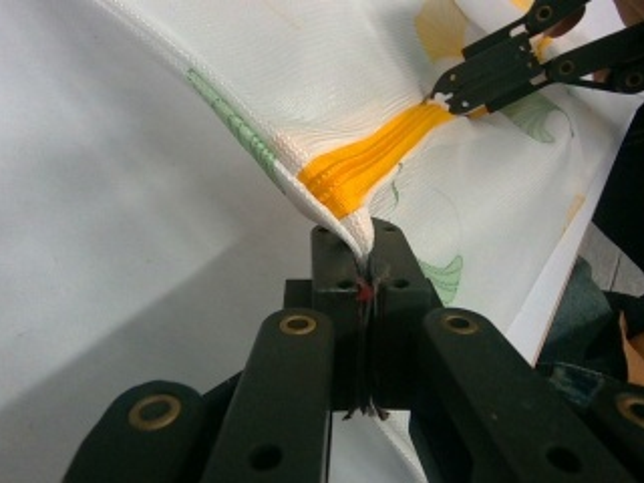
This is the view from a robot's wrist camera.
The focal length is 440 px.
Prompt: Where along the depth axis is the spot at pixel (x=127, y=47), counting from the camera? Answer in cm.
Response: Approx. 12.9 cm.

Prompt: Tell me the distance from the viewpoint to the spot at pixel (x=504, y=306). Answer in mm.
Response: Approx. 198 mm.

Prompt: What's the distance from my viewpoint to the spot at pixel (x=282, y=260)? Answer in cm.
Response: Approx. 14.7 cm.

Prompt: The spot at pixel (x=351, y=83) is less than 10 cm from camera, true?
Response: No.

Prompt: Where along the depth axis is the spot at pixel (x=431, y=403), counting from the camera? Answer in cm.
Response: Approx. 7.0 cm.

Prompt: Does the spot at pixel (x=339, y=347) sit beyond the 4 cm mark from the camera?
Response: Yes.

